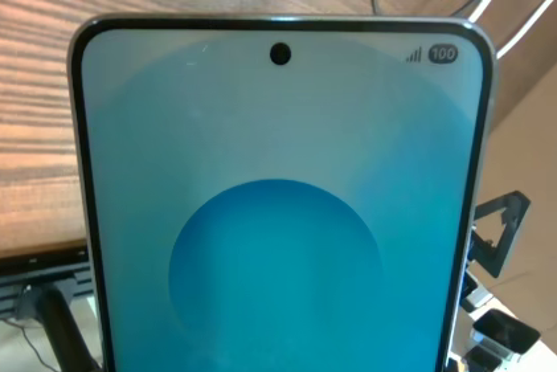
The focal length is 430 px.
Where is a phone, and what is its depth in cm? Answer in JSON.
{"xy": [281, 133], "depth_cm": 7.4}
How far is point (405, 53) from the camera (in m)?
0.07
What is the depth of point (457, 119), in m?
0.07
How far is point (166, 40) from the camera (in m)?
0.07
